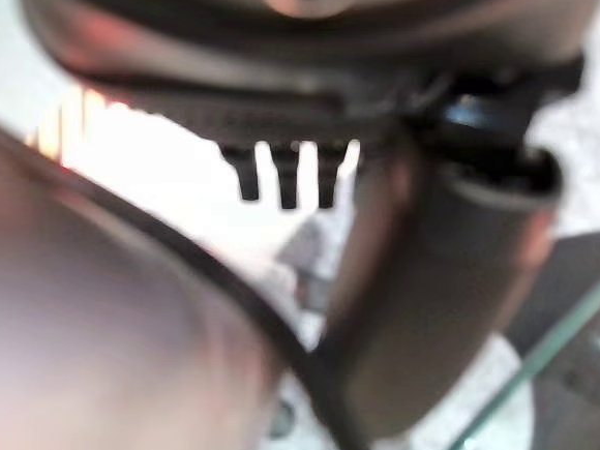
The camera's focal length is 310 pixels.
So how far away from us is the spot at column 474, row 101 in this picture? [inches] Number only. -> 1.9
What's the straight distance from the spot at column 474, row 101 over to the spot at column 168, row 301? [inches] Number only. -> 3.4
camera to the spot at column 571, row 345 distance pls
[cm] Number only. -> 20.7
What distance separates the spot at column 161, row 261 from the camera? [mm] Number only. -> 97
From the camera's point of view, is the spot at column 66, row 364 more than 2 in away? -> yep
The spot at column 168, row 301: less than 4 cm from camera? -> nope
